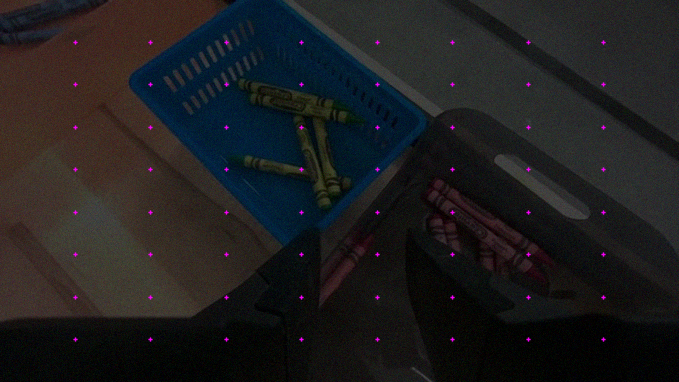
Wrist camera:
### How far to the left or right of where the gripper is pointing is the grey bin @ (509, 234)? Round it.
10 cm right.

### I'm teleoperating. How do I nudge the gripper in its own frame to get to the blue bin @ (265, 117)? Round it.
7 cm left, 1 cm up and 17 cm forward.

